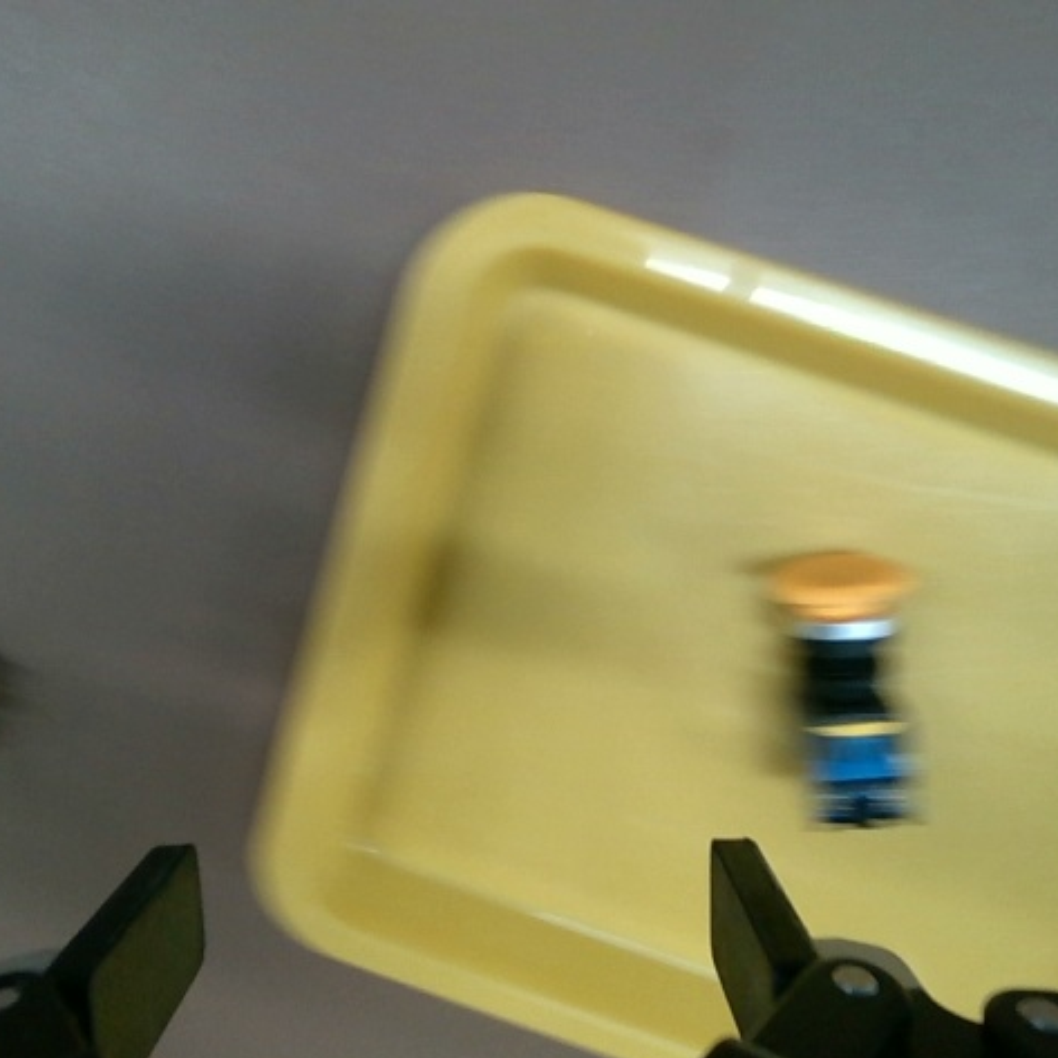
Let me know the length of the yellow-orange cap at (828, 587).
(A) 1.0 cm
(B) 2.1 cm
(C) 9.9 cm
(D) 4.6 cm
D
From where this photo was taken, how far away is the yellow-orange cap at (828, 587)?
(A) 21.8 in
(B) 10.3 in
B
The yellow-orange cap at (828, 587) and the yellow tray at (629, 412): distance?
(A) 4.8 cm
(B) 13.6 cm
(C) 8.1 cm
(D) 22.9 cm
C
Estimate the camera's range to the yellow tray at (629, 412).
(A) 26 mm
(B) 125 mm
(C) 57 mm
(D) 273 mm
D
